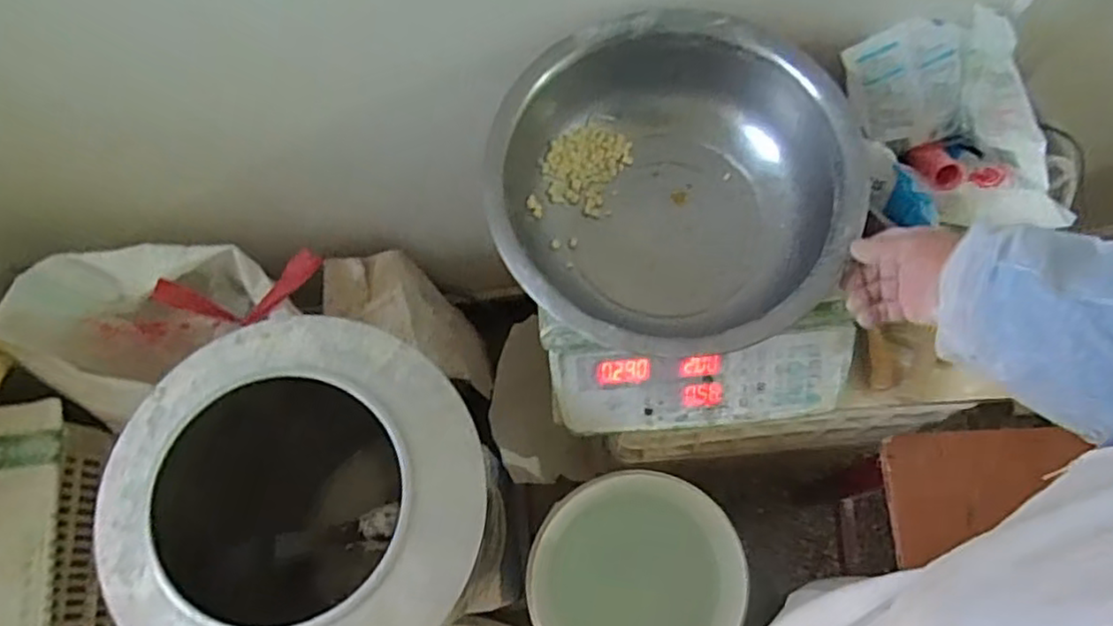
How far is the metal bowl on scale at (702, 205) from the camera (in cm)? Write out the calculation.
Edge pixels: (485, 183), (871, 183)
True size ≈ 36.8 cm
Size in pixels = 871 - 485 = 386 px
Focal length ≈ 680 px
Distance from the camera = focal length × true size / size in pixels = 680 × 36.8 / 386 = 64.8 cm
